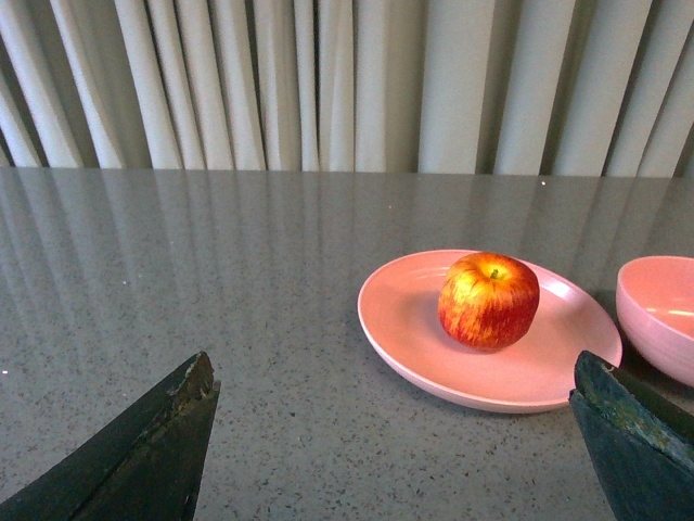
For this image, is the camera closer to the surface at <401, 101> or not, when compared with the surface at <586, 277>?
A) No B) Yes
A) No
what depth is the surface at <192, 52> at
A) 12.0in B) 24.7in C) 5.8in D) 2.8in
B) 24.7in
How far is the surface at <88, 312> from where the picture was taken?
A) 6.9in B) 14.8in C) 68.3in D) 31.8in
B) 14.8in
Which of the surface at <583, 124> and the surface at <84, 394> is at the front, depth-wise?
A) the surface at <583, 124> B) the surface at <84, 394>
B) the surface at <84, 394>
